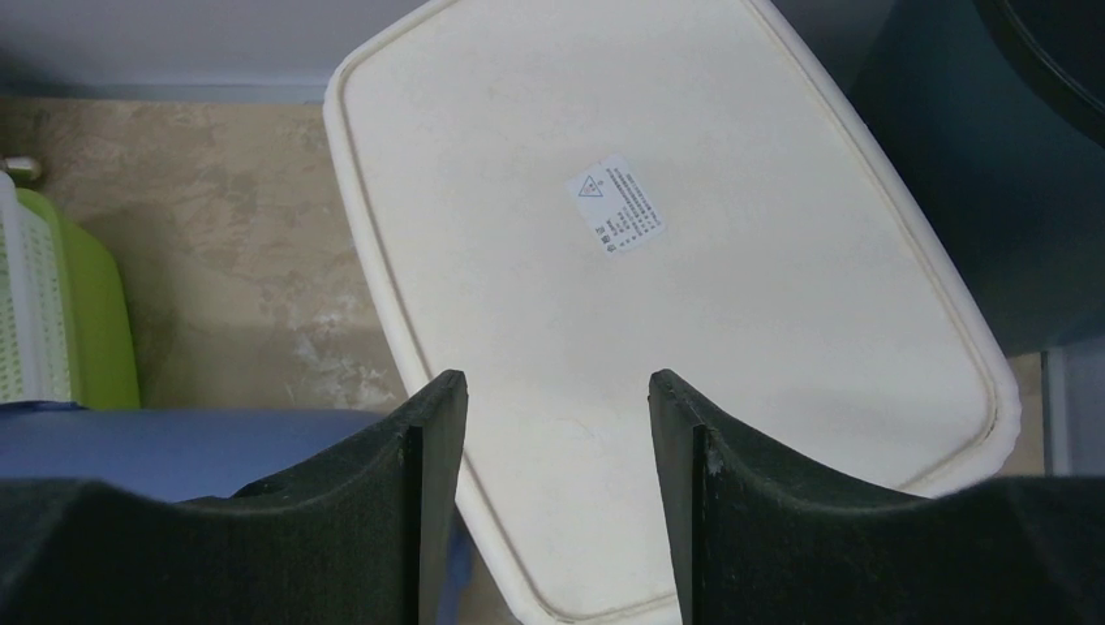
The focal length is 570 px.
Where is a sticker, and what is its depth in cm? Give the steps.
Pixel: (619, 214)
Edge pixels: (586, 223), (642, 190)
Span in the image = √((642 - 586)² + (223 - 190)²) = 65 px
Real span ≈ 3.1 cm
Distance = focal length · real span / span in the image = 570 · 3.1 / 65 = 27.2 cm
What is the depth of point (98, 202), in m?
0.57
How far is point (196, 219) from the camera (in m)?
0.54
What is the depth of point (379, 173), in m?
0.29
